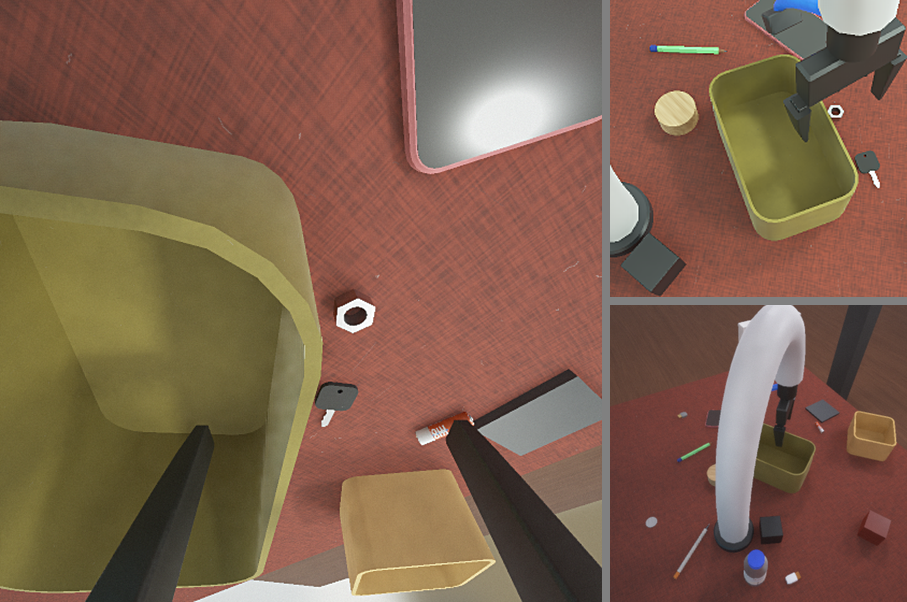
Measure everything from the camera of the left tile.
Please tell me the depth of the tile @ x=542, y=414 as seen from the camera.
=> About 200 mm
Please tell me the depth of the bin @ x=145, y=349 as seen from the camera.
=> About 146 mm
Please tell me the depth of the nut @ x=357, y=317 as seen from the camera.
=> About 140 mm
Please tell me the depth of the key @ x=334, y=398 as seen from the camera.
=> About 180 mm
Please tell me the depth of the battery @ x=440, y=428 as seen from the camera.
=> About 204 mm
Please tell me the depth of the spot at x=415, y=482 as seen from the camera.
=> About 251 mm
